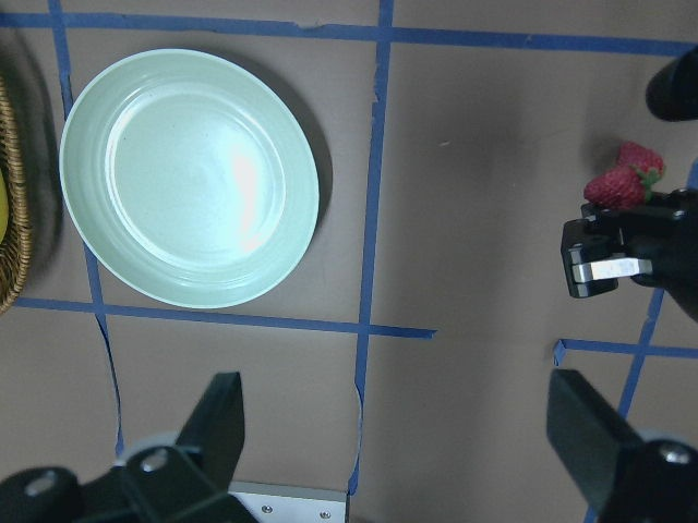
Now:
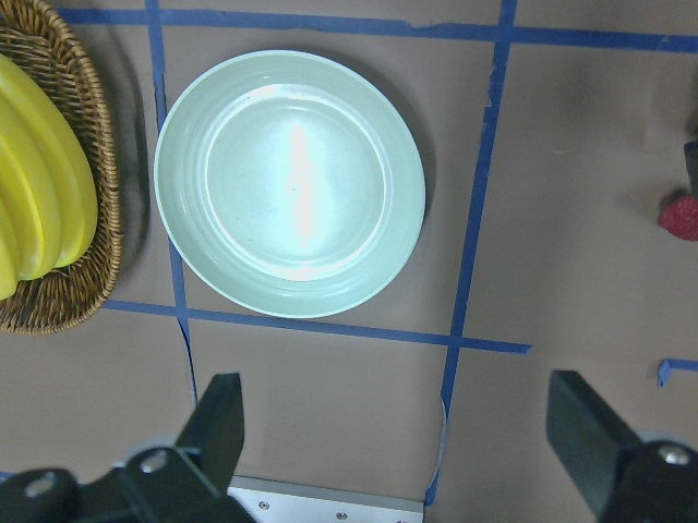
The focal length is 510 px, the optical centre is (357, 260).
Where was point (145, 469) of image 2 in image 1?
on the gripper
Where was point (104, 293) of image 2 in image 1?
[15, 288]
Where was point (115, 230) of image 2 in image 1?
[23, 225]
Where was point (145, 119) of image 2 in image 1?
[54, 118]
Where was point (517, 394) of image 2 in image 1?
[426, 380]
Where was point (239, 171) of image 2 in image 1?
[145, 167]
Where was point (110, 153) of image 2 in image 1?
[15, 149]
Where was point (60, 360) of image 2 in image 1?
out of view
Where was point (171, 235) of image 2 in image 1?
[80, 229]
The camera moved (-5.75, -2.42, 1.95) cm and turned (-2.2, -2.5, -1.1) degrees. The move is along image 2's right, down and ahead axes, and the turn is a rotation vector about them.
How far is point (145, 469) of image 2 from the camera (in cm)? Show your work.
Same point in image 1: it moves with the camera, so can't triangulate
Depth ≈ 9.5 cm
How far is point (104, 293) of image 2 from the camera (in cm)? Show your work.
Same point in image 1: (15, 288)
Lens distortion: small
Corrected for the turn = (15, 288) rotated by (2.2, 2.5, 1.1) degrees = (46, 262)
Disparity in x = 46 - 104 = -58 px
Pixels from centre = 46 - 357 = -311 px
Depth = (focal length * move right - pixels from centre * move ahead) / disparity = (510 * (-5.75) - (-311) * 1.95) / (-58) = (-2932.5 - (-606.45)) / (-58) = -2326.05 / (-58) = 40.1 cm
